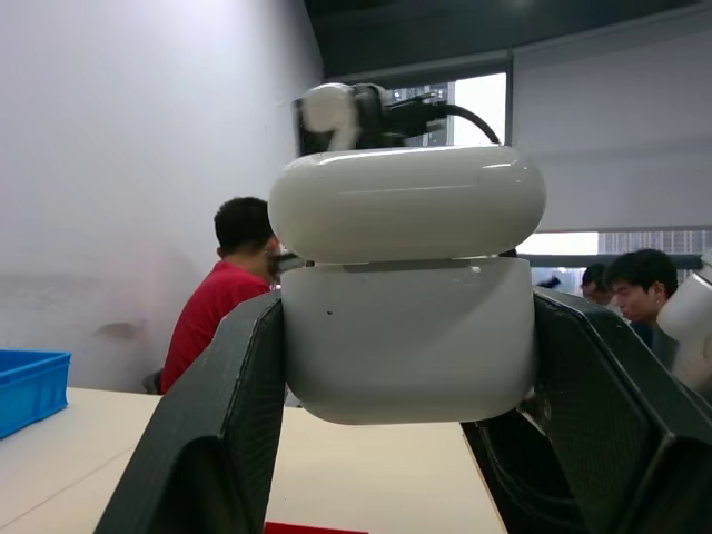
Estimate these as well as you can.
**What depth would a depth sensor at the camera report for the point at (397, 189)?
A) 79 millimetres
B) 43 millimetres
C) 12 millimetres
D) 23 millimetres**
A

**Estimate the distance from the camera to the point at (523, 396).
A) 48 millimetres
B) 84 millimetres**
B

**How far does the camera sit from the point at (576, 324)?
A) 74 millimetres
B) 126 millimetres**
A

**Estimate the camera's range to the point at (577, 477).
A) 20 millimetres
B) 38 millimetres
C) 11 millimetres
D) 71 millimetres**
D

